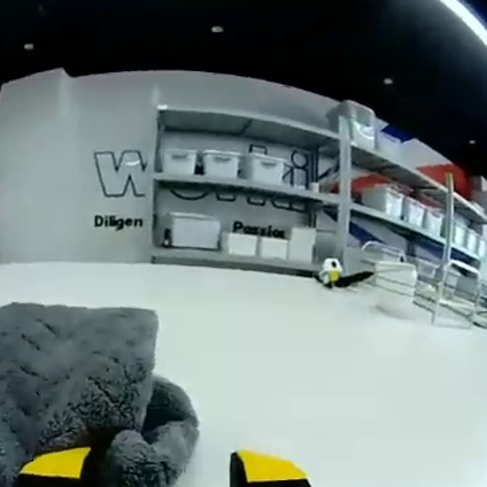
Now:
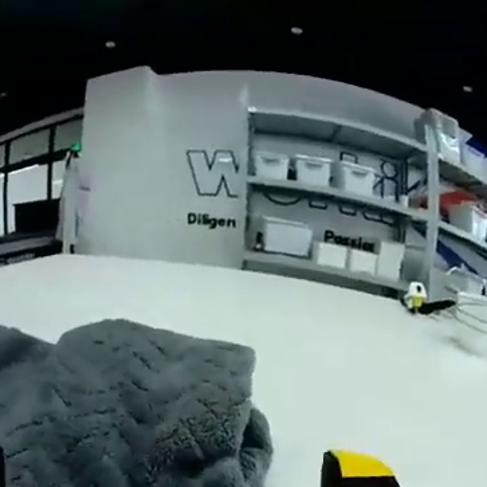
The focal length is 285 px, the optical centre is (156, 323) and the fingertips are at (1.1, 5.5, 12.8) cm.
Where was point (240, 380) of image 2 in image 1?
[139, 350]
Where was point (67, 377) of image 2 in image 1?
out of view
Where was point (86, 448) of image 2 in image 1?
out of view
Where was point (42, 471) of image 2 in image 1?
out of view
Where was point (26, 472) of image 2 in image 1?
out of view
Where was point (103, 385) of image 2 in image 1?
out of view
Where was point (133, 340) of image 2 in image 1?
[23, 321]
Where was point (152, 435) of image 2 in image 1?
[41, 425]
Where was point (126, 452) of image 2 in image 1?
[18, 448]
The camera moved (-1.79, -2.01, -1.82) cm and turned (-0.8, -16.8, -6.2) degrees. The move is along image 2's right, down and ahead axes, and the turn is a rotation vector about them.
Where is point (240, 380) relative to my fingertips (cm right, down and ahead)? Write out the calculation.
Match in image 1: (139, 350)
Lens distortion: too large to triangulate
Depth by eye ~ 16.2 cm
Right of the camera ~ 5.0 cm
Down from the camera ~ 3.4 cm
From the fingertips = (right, down, depth) - fingertips = (5.0, 3.4, 16.2) - (1.1, 5.5, 12.8) = (3.9, -2.1, 3.4) cm
Between the fingers? no
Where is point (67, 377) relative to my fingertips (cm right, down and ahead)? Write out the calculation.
Match in image 1: out of view, so can't triangulate
Depth by eye ~ 18.3 cm
Right of the camera ~ -6.0 cm
Down from the camera ~ 3.6 cm
From the fingertips = (right, down, depth) - fingertips = (-6.0, 3.6, 18.3) - (1.1, 5.5, 12.8) = (-7.1, -1.9, 5.5) cm
Between the fingers? no
